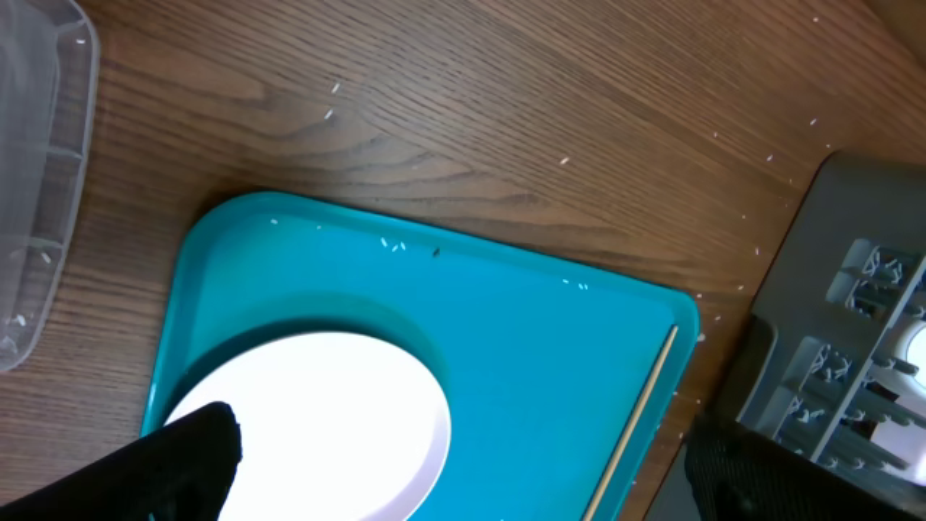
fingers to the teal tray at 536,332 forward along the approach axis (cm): 23.4
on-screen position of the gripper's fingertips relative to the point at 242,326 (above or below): below
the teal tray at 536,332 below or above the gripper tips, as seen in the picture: above
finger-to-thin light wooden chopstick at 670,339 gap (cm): 37.9
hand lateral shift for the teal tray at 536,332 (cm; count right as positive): 5.5
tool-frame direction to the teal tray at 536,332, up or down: down
